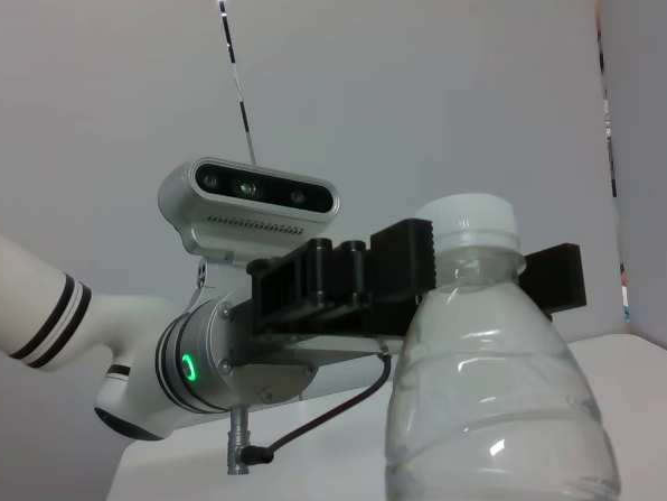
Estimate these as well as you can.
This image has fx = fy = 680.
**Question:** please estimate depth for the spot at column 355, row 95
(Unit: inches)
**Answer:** Approximately 29.2 inches.

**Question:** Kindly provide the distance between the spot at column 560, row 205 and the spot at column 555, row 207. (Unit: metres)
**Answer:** Looks like 0.006 metres.

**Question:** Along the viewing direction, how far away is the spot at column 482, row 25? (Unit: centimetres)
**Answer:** I'd estimate 74.0 centimetres.

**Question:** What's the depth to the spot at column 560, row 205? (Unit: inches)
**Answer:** Maybe 31.0 inches.

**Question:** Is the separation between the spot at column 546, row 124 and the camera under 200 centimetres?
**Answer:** Yes

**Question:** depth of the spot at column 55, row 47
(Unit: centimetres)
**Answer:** Depth: 70.0 centimetres.

